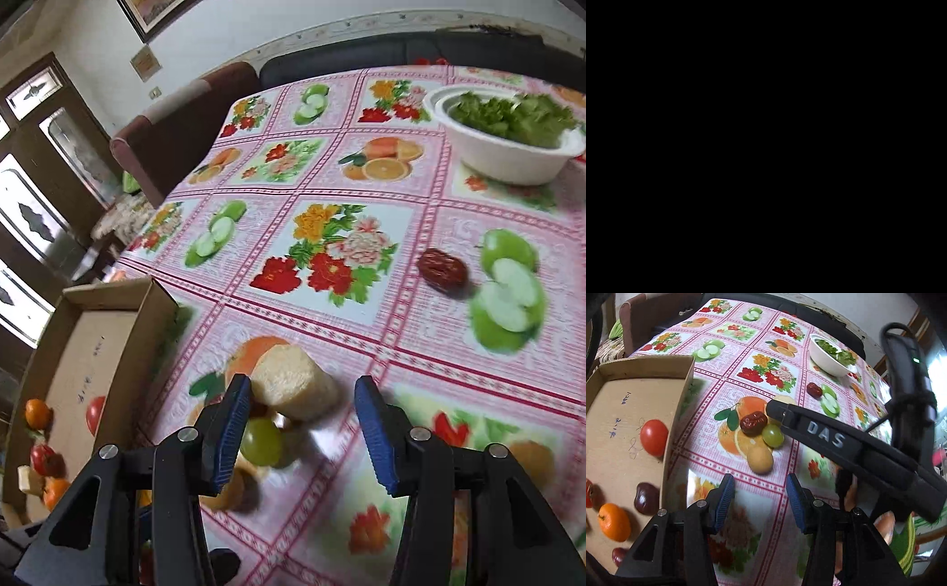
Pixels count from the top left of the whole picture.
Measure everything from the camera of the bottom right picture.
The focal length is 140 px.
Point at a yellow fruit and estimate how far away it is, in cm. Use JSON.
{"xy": [760, 459], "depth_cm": 12.9}
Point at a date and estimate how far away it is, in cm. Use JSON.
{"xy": [752, 423], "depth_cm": 14.5}
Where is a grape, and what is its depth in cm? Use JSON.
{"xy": [772, 435], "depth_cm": 14.8}
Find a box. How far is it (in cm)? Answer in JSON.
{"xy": [661, 399], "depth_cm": 13.6}
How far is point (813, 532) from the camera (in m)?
0.064
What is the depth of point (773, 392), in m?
0.200
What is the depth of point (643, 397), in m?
0.128
